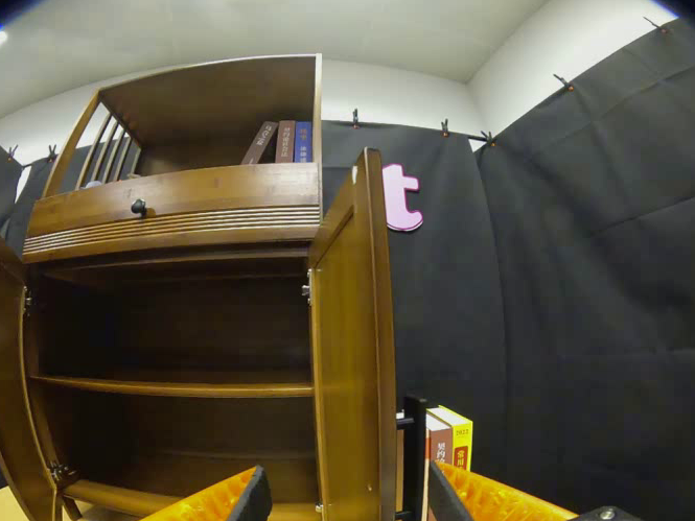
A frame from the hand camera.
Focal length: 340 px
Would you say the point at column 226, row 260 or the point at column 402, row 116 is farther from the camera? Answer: point at column 402, row 116
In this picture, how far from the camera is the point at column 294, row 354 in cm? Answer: 78.9
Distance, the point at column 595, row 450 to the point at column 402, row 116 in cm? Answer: 223.7
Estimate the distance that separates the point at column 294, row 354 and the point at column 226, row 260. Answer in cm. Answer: 41.5
